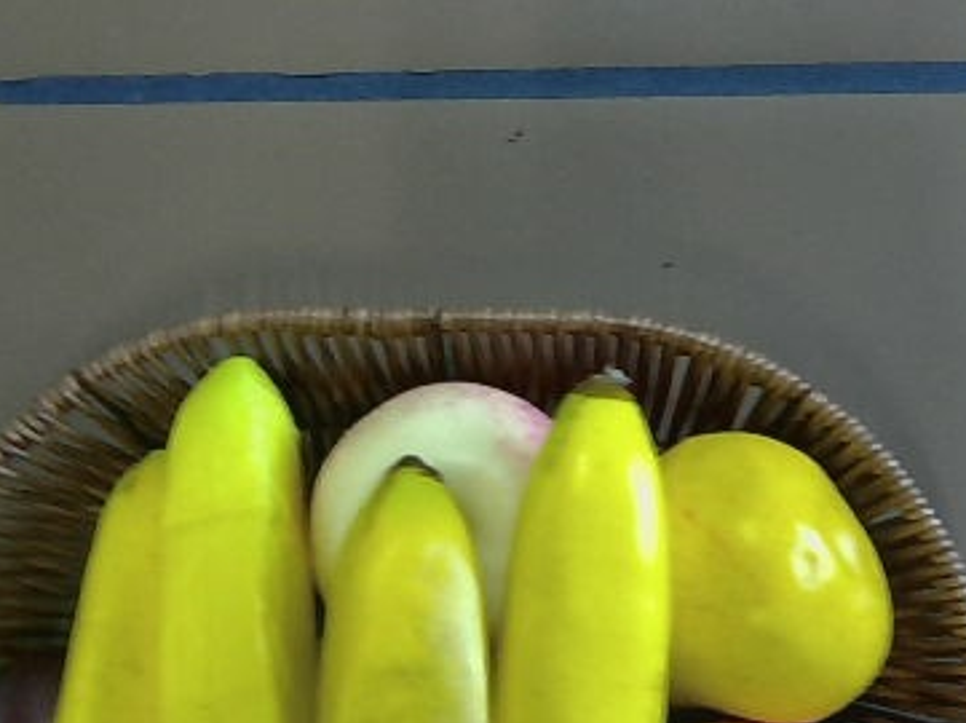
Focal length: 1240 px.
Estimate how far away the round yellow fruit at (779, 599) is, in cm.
31.3
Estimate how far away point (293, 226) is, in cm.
41.0
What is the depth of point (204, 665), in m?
0.299
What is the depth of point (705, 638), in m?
0.306
